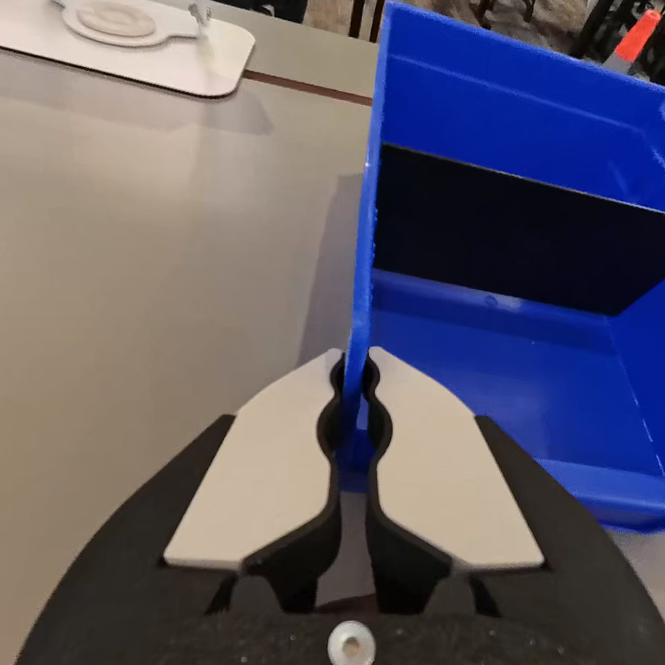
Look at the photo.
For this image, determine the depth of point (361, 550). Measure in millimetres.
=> 152 millimetres
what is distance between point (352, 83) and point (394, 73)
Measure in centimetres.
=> 17.8 centimetres
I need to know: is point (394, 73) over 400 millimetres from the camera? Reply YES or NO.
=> NO
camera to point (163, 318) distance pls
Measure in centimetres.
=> 21.4 centimetres
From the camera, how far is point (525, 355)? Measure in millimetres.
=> 233 millimetres
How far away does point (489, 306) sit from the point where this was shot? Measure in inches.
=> 10.0 inches
